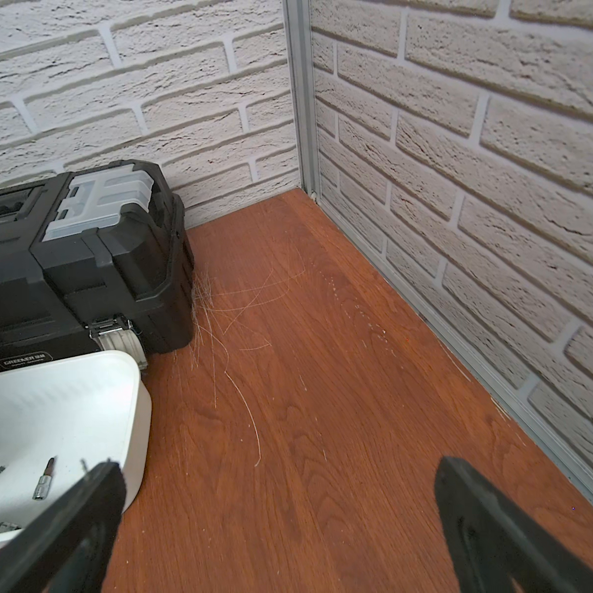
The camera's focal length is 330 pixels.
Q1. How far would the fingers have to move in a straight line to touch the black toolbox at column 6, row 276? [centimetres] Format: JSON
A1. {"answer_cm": 36.4}

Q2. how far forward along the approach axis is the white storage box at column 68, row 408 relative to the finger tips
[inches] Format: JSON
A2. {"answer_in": 9.3}

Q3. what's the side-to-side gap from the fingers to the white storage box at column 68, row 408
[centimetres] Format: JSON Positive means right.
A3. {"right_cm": -26.1}

